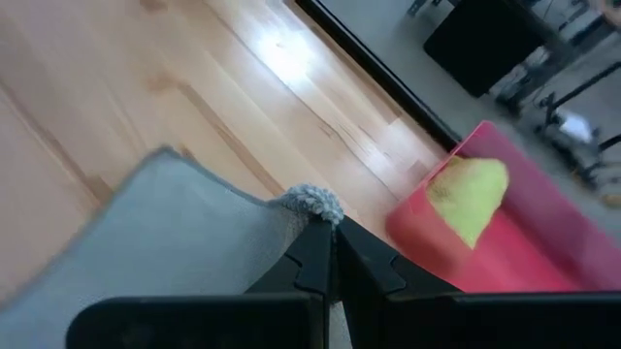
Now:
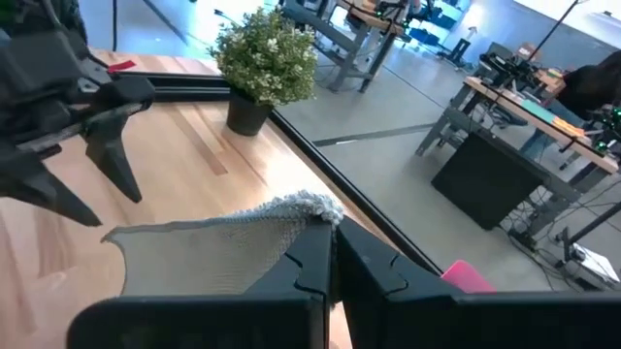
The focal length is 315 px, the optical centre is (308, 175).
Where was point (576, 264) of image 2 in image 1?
[555, 128]
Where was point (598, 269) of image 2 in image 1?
[573, 132]
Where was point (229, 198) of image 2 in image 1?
[170, 46]
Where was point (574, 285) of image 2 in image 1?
[550, 150]
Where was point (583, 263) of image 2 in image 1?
[561, 127]
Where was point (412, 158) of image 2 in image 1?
[404, 19]
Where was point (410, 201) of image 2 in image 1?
[400, 67]
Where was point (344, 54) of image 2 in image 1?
out of view
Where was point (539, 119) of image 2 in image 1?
out of view
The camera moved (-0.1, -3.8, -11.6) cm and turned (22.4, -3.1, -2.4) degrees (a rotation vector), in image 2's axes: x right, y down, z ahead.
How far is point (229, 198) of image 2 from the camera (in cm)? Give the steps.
Same point in image 1: (170, 46)
Lens distortion: small
With the camera's turn undone = (170, 46) rotated by (-22.4, 3.1, 2.4) degrees = (202, 172)
Parallax in x = 202 − 229 = -27 px
Pixels from centre = 202 − 308 = -106 px
Depth = (focal length × move right − pixels from centre × move ahead) / parallax = (315 × (-0.1) − (-106) × (-11.6)) / (-27) = (-31.5 − 1229.6) / (-27) = -1261.1 / (-27) = 46.7 cm
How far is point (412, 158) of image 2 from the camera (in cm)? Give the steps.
Same point in image 1: (404, 19)
Lens distortion: small
With the camera's turn undone = (404, 19) rotated by (-22.4, 3.1, 2.4) degrees = (416, 156)
Parallax in x = 416 − 412 = 4 px, too small to triangulate
Depth ≈ 299.0 cm
